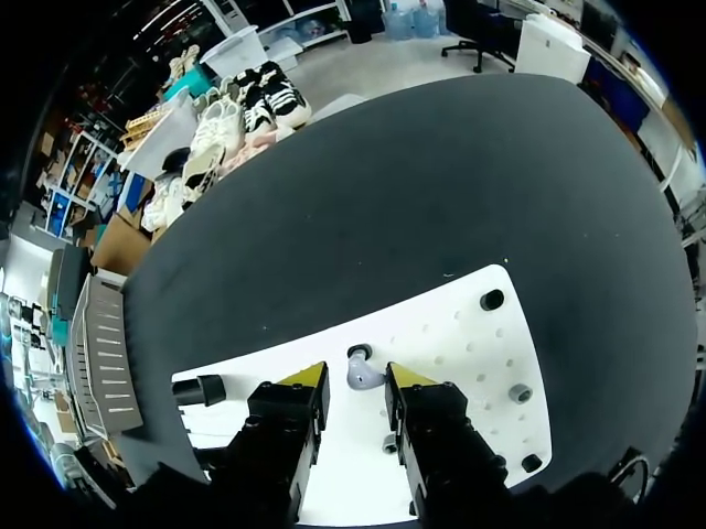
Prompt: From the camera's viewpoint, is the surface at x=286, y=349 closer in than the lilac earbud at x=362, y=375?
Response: Nope.

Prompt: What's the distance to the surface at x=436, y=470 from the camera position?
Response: Approximately 4.4 centimetres.

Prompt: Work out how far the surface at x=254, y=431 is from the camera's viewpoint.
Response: Approximately 6.1 centimetres.

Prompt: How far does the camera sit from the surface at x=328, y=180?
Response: Approximately 17.4 centimetres.

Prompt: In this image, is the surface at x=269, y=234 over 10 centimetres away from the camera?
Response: Yep.

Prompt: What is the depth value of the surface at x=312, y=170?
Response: Approximately 18.0 centimetres.

